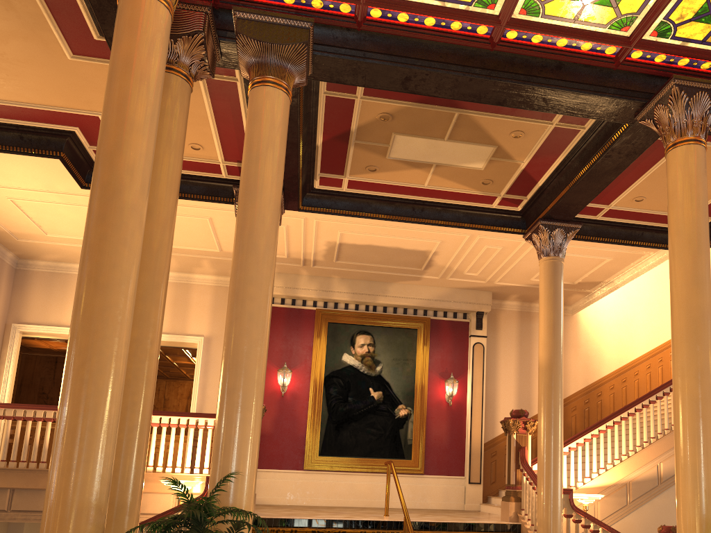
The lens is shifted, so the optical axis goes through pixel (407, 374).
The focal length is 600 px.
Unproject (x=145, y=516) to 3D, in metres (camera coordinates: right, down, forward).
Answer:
(-3.63, 2.03, 8.58)

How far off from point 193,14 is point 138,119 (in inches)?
60.5

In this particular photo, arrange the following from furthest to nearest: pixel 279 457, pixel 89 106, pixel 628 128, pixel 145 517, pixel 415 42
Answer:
pixel 279 457 > pixel 145 517 > pixel 89 106 > pixel 628 128 > pixel 415 42

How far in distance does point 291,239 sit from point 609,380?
319 inches

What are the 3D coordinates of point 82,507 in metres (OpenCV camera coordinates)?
(-1.88, 0.79, 3.56)

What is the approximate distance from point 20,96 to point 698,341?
763cm

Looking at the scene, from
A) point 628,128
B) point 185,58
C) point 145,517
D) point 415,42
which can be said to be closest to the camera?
point 185,58

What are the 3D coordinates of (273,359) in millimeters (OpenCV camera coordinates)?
(-2737, -315, 12776)

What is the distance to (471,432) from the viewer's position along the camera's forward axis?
43.0 feet

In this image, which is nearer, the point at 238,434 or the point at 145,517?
the point at 238,434

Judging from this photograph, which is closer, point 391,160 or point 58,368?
point 391,160

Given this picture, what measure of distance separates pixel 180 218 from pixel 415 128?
494 centimetres

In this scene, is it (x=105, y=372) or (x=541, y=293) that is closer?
(x=105, y=372)

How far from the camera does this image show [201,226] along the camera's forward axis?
10.5m

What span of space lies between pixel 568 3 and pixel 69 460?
5220 millimetres

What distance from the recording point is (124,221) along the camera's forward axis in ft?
12.7

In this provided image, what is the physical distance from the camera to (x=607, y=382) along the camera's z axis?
14.2m

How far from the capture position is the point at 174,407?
17634 mm

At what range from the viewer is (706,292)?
544 centimetres

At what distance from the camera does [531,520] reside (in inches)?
350

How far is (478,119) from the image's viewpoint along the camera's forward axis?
22.6 feet

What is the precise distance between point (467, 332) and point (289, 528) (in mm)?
6663

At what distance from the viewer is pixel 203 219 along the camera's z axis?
1017 cm
